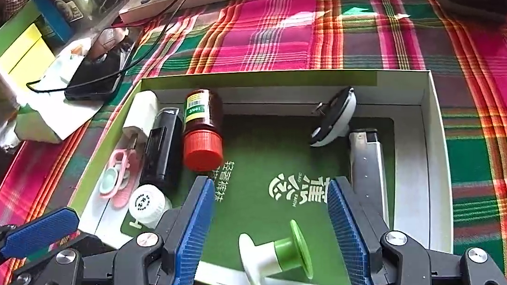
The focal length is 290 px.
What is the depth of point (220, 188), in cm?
19.3
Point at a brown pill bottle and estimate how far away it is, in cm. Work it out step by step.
Location: (201, 138)
Opposite edges: (183, 130), (221, 130)
Size in the image = 221 - 183 = 38 px
Real size ≈ 2.7 cm
Depth = focal length * real size / size in the image = 290 * 2.7 / 38 = 20.6 cm
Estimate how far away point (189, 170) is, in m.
0.209
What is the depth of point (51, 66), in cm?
30.5
